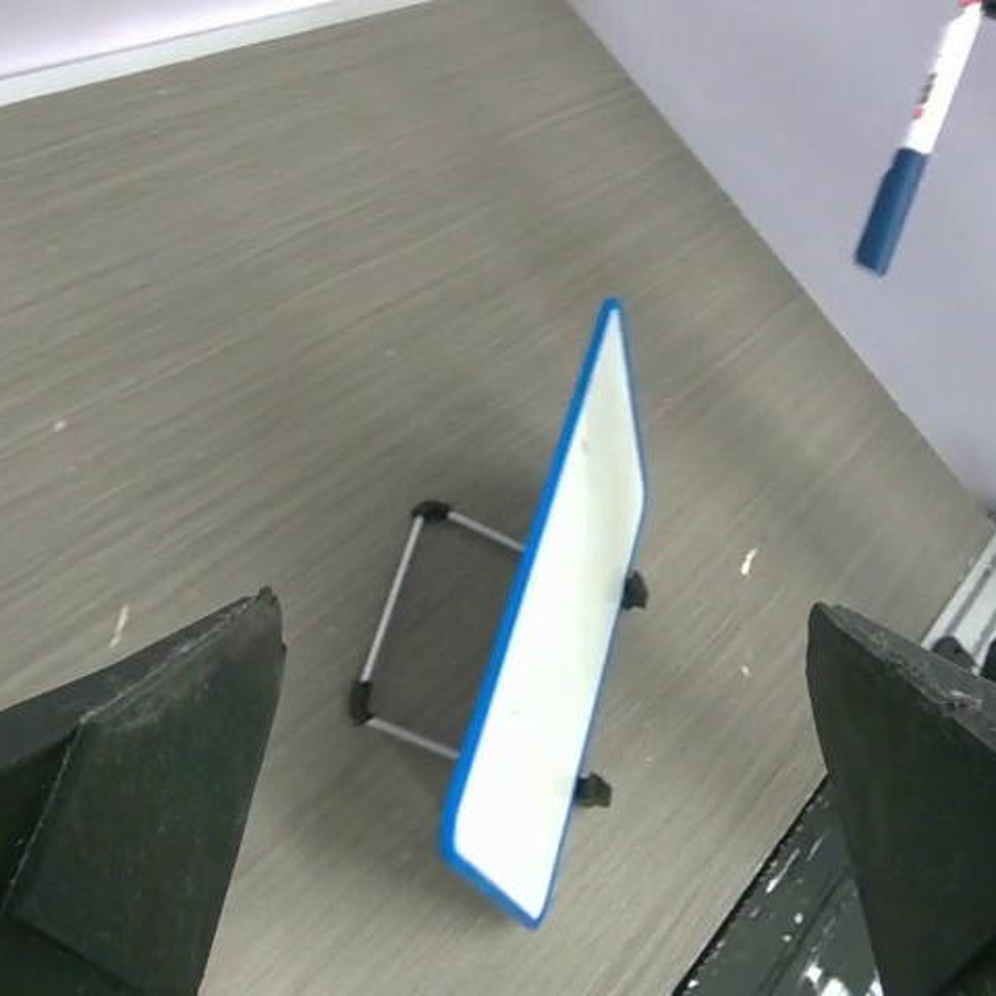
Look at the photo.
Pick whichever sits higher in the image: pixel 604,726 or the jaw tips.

the jaw tips

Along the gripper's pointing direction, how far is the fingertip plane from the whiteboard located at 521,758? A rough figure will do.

4in

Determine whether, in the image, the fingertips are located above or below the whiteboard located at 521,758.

above

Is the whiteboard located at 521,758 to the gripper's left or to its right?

left

